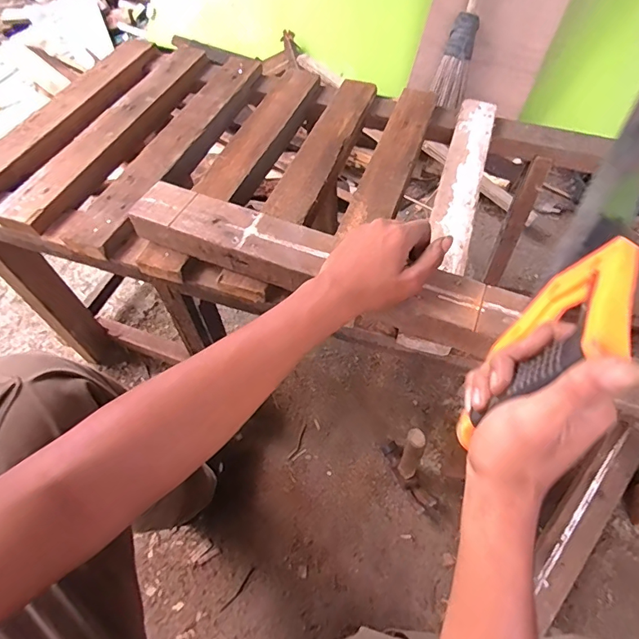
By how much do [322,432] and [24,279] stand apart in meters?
0.57

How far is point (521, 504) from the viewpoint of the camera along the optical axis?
0.833 feet

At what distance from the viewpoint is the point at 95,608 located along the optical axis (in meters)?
0.40

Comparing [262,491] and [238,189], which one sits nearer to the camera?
[238,189]

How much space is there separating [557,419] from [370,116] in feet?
2.04

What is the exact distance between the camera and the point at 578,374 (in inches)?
8.49

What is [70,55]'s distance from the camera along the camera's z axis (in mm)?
1483

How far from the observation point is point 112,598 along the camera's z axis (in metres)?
0.41

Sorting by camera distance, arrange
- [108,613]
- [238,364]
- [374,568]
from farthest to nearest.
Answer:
[374,568] > [108,613] > [238,364]

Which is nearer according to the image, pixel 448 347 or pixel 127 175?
pixel 448 347

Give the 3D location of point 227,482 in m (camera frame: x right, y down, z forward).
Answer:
(-0.160, 0.286, 0.816)

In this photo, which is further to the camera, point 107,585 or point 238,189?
point 238,189

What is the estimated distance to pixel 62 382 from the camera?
0.38 meters

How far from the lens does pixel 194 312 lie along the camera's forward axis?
603 millimetres

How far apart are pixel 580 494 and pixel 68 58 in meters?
1.88

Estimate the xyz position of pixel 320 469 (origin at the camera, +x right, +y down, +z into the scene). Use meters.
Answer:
(0.004, 0.267, 0.818)

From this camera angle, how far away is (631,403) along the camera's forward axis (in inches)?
16.84

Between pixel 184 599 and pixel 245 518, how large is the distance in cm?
14.1

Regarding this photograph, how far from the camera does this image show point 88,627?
384 mm

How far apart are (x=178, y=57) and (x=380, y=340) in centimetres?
65.3

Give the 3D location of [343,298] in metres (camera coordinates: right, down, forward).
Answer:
(0.022, -0.020, 0.390)

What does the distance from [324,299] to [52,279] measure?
592 mm

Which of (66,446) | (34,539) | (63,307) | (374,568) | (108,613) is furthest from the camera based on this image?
(63,307)
